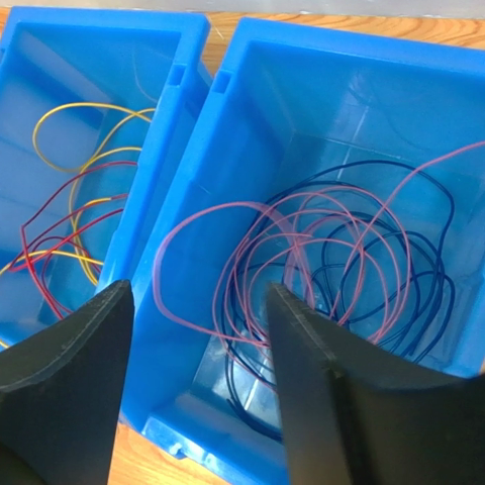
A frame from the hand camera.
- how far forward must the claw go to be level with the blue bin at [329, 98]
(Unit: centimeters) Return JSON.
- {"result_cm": 13.2}
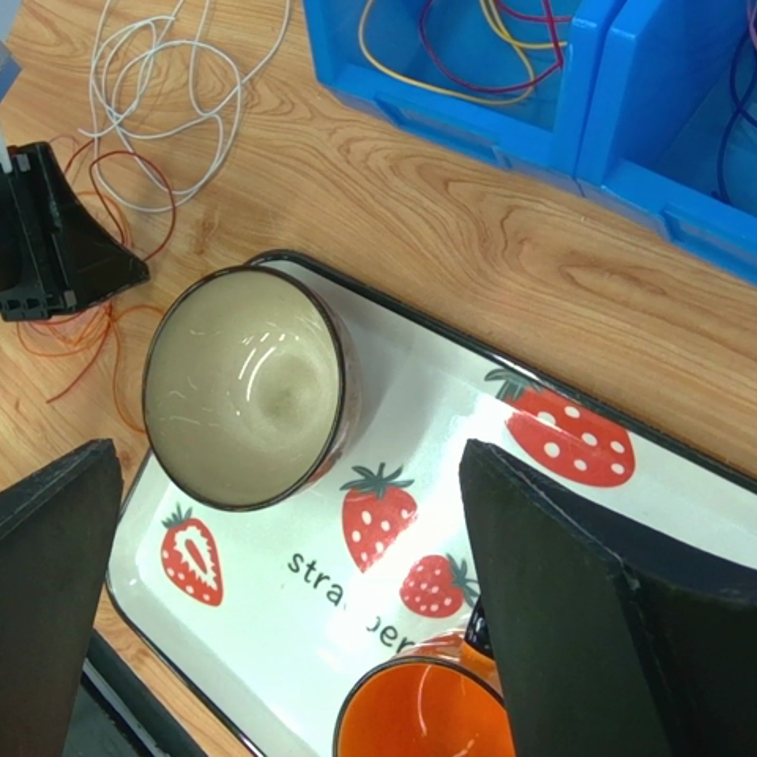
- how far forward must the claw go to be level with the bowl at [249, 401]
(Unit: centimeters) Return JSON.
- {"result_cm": 16.9}
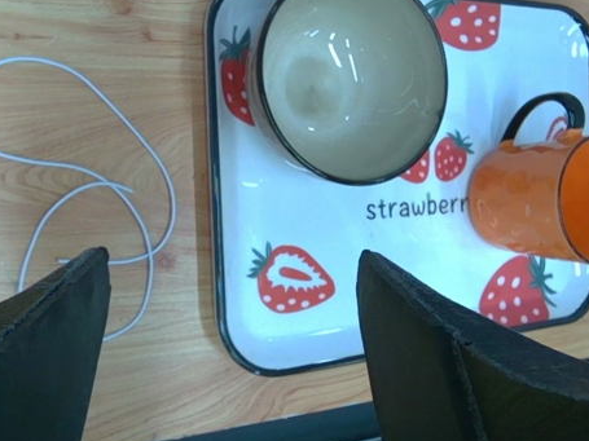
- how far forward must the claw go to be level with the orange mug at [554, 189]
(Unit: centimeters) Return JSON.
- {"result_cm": 15.5}
